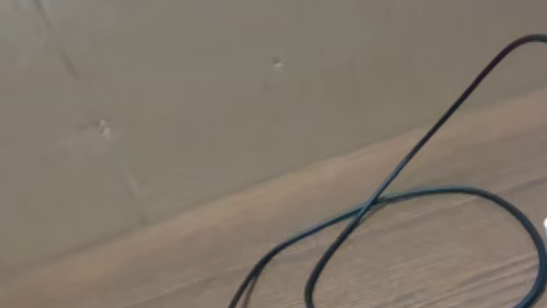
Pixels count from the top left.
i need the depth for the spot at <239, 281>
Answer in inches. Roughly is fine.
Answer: approximately 19 in
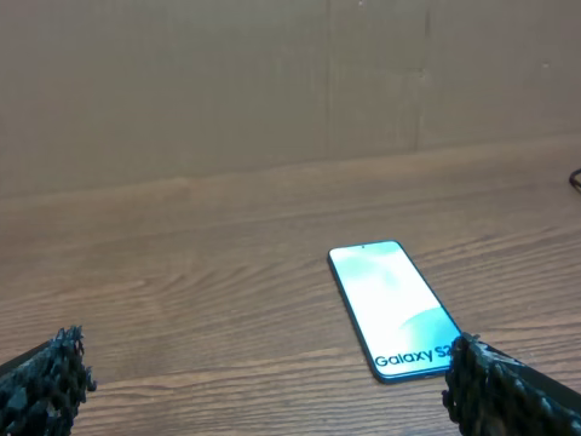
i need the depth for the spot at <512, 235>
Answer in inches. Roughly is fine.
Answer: approximately 17 in
